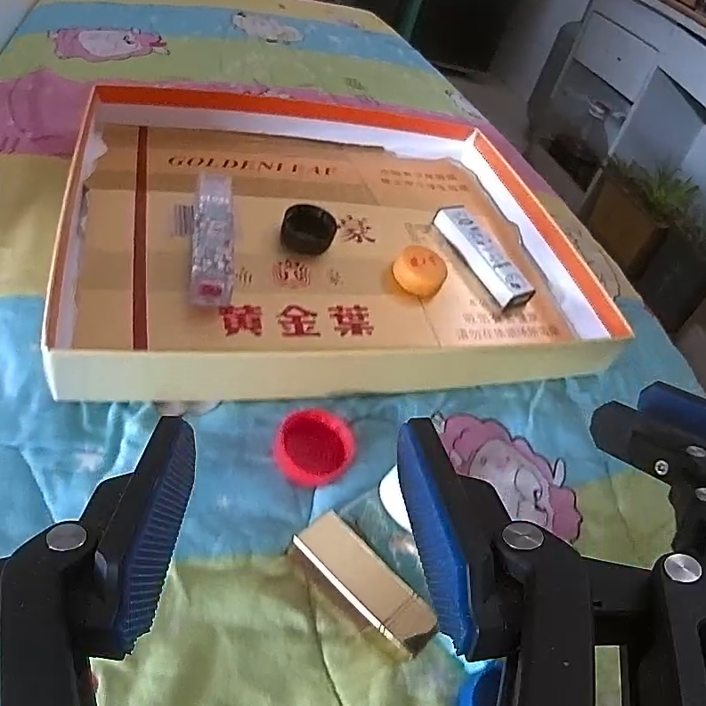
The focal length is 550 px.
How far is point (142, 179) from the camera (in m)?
0.317
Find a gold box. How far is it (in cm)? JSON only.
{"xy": [364, 581], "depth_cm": 16.7}
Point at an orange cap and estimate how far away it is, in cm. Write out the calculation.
Location: (417, 269)
Edges: (394, 260), (443, 284)
Apparent size = sqrt((443 - 394)^2 + (284 - 260)^2) = 55 px
Actual size ≈ 3.0 cm
Depth = focal length * actual size / apparent size = 550 * 3.0 / 55 = 30.0 cm
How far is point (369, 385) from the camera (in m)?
0.237
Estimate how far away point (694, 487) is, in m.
0.124
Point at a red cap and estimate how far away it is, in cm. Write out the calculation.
Location: (313, 447)
Edges: (284, 418), (342, 476)
Apparent size = sqrt((342 - 284)^2 + (476 - 418)^2) = 82 px
Actual size ≈ 3.2 cm
Depth = focal length * actual size / apparent size = 550 * 3.2 / 82 = 21.5 cm
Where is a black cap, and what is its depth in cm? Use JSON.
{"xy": [308, 225], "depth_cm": 31.2}
